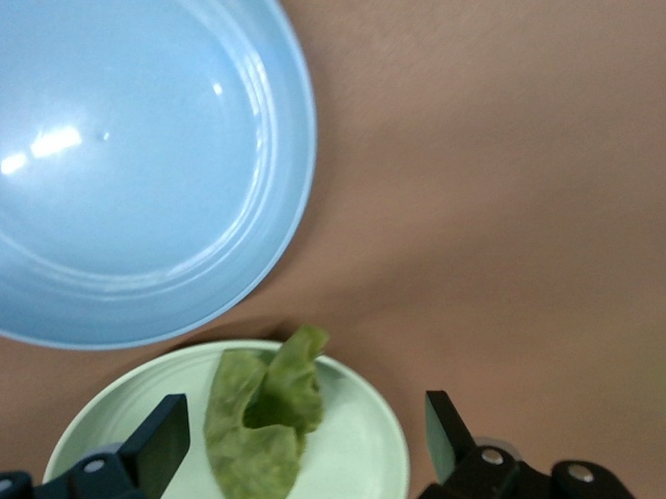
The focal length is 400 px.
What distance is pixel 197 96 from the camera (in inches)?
7.51

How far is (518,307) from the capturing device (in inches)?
10.10

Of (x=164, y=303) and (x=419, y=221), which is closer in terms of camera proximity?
(x=164, y=303)

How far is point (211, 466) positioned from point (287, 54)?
222mm

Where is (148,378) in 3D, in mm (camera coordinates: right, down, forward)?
(-99, 68, 211)

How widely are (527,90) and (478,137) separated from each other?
38 mm

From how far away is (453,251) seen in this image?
240mm

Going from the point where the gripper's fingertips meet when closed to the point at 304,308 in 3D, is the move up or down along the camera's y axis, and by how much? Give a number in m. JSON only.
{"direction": "up", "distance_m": 0.027}

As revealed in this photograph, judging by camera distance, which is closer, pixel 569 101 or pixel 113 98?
pixel 113 98

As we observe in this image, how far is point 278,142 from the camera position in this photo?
0.194 meters

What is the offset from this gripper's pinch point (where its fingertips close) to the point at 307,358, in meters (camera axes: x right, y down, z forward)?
(-0.003, -0.006, 0.040)

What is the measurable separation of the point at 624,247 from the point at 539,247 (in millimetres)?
63

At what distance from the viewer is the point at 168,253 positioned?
0.669ft

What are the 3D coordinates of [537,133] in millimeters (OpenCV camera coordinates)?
(117, -68, 232)

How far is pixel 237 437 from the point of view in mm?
216

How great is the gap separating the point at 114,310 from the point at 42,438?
9.8cm

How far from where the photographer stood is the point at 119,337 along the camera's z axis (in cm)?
19.4

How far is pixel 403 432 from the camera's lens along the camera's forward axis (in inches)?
10.42

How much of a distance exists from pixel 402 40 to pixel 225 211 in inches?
5.02

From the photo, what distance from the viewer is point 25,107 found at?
0.183m

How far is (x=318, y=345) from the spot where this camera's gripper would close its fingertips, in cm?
4.4

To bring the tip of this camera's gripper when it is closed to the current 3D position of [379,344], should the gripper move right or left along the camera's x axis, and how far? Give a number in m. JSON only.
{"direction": "right", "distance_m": 0.038}

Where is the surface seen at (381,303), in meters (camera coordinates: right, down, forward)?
(0.027, 0.031, 0.240)

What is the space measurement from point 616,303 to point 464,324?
0.360 ft

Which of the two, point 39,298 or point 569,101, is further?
point 569,101
